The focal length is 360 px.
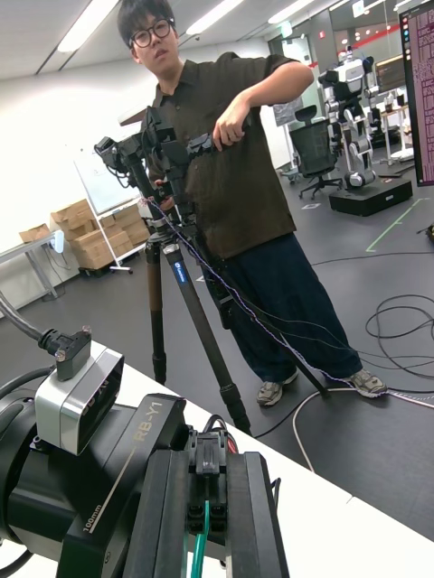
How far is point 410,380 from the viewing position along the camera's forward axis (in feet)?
5.166

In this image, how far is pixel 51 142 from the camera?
15.378 feet

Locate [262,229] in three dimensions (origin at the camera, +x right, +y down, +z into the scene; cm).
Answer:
(17.9, -21.3, 125.6)

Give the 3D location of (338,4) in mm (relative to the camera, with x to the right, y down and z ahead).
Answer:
(1814, -4104, 5035)

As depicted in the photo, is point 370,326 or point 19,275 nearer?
point 370,326

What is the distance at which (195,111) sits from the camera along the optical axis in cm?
114.1

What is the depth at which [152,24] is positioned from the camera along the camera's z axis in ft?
3.245

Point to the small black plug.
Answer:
(208, 462)

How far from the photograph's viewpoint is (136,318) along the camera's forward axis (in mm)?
3290

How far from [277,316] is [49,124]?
466.5 cm

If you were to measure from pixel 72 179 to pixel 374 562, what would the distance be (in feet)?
17.341

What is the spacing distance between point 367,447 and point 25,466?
4.763ft

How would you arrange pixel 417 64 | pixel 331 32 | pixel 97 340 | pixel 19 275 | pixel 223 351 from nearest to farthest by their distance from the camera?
pixel 417 64
pixel 223 351
pixel 97 340
pixel 19 275
pixel 331 32

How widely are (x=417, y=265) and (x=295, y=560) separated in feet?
8.012

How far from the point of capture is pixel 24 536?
0.190 m

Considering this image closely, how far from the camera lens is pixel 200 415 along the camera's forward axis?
737mm

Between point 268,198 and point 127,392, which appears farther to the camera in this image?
point 268,198

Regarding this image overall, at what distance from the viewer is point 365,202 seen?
3524 millimetres
